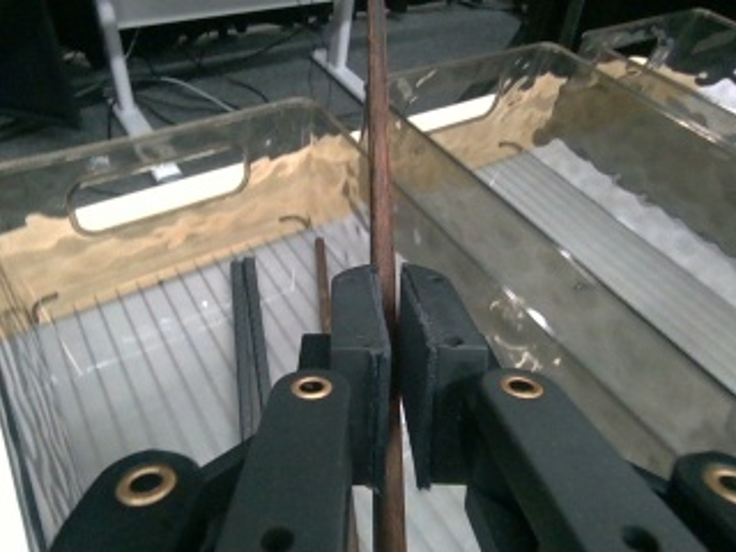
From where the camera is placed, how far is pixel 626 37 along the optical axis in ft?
1.258

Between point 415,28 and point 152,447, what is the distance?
2.256 meters

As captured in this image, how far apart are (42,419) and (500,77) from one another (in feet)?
1.019

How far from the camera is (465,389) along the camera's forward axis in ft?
0.254

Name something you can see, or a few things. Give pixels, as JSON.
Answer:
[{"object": "thin brown chopstick", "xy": [378, 162]}, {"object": "bin", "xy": [1, 286]}]

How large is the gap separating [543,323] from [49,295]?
0.216m

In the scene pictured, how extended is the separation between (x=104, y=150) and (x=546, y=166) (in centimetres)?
29.3

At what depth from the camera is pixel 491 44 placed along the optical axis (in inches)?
83.73

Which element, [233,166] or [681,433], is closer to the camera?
[681,433]

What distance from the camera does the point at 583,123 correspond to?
337 mm

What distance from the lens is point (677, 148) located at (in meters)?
0.295

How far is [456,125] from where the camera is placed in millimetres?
333

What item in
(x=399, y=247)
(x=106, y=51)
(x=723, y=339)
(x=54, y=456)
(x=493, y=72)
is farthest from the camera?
(x=106, y=51)

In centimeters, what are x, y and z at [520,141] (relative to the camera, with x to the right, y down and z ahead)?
(11.3, -10.0, 37.6)

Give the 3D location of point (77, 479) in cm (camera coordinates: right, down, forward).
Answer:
(-10.7, 7.5, 17.7)

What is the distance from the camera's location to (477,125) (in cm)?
34.5

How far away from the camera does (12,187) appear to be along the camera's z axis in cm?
18.7

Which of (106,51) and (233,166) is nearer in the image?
(233,166)
